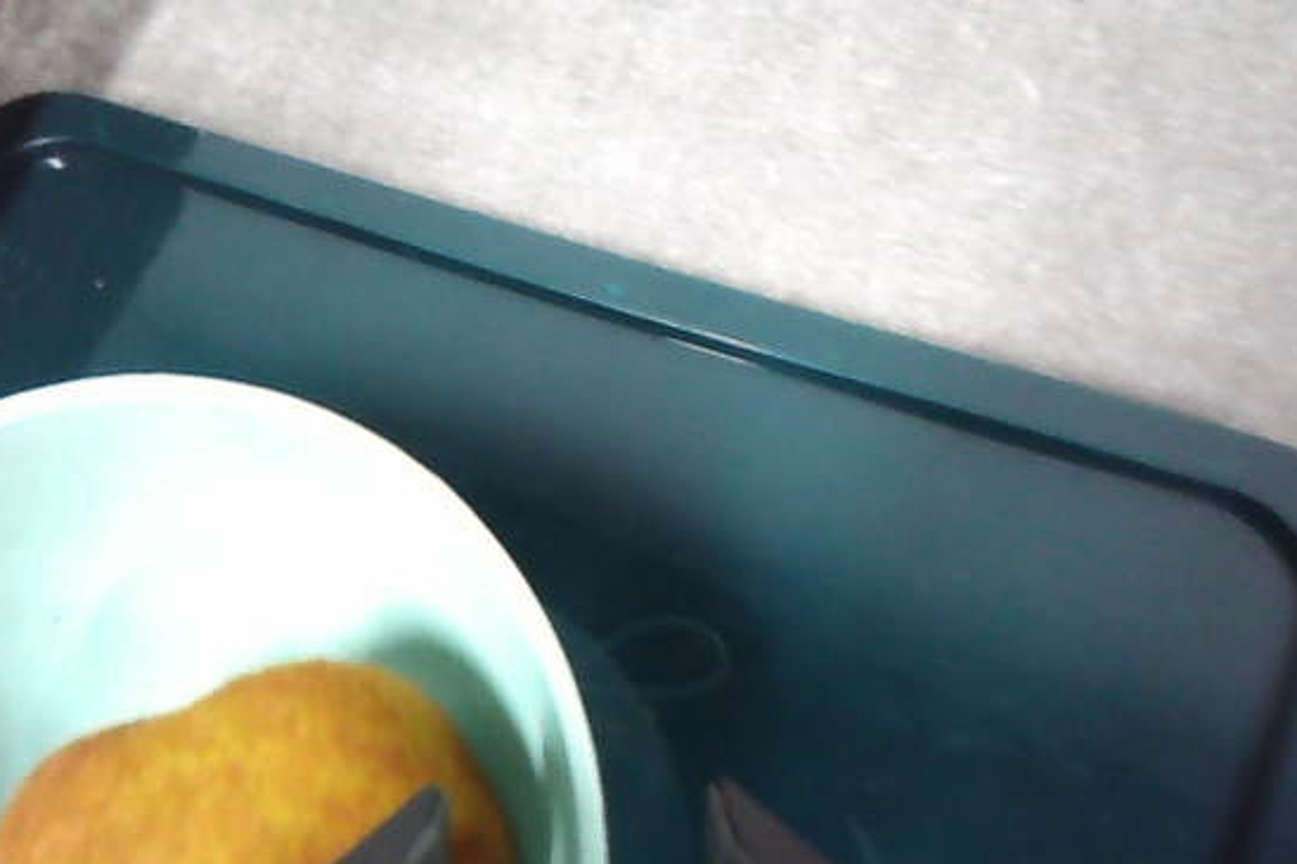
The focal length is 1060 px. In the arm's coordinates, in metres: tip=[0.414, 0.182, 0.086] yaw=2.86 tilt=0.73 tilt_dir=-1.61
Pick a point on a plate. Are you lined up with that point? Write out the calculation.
Plate: pixel (933, 616)
Going straight down, the gripper lands at: (581, 821)
Offset right in the picture ≈ 0.047 m
Offset up in the picture ≈ 0.034 m
Picture right, in the arm's axes = (cos(yaw), sin(yaw)) = (cos(2.86), sin(2.86)) = (-0.961, 0.278)
Picture up, in the arm's axes = (-sin(yaw), cos(yaw)) = (-0.278, -0.961)
Move = offset right × picture right + offset up × picture up = 0.047 × (-0.961, 0.278) + 0.034 × (-0.278, -0.961) = (-0.055, -0.020) m
Goal = tip + move = (0.414, 0.182) + (-0.055, -0.020) = (0.359, 0.162) m
Length of the move = √((-0.055)² + (-0.020)²) = 0.059 m
Lined up (within 0.02 m)? 0.059 ≥ 0.02, so no
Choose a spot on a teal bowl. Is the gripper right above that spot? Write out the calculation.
Teal bowl: pixel (84, 545)
Going straight down, the gripper lands at: (581, 821)
Offset right in the picture ≈ -0.078 m
Offset up in the picture ≈ 0.043 m
Picture right, in the arm's axes = (cos(yaw), sin(yaw)) = (cos(2.86), sin(2.86)) = (-0.961, 0.278)
Picture up, in the arm's axes = (-sin(yaw), cos(yaw)) = (-0.278, -0.961)
Move = offset right × picture right + offset up × picture up = -0.078 × (-0.961, 0.278) + 0.043 × (-0.278, -0.961) = (0.063, -0.063) m
Goal = tip + move = (0.414, 0.182) + (0.063, -0.063) = (0.477, 0.119) m
Length of the move = √(0.063² + (-0.063)²) = 0.089 m
Lined up (within 0.02 m)? 0.089 ≥ 0.02, so no
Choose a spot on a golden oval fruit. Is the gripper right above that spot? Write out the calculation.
Golden oval fruit: pixel (202, 855)
Going straight down, the gripper lands at: (581, 821)
Offset right in the picture ≈ -0.046 m
Offset up in the picture ≈ -0.004 m
Picture right, in the arm's axes = (cos(yaw), sin(yaw)) = (cos(2.86), sin(2.86)) = (-0.961, 0.278)
Picture up, in the arm's axes = (-sin(yaw), cos(yaw)) = (-0.278, -0.961)
Move = offset right × picture right + offset up × picture up = -0.046 × (-0.961, 0.278) + (-0.004) × (-0.278, -0.961) = (0.045, -0.009) m
Goal = tip + move = (0.414, 0.182) + (0.045, -0.009) = (0.459, 0.173) m
Length of the move = √(0.045² + (-0.009)²) = 0.046 m
Lined up (within 0.02 m)? 0.046 ≥ 0.02, so no
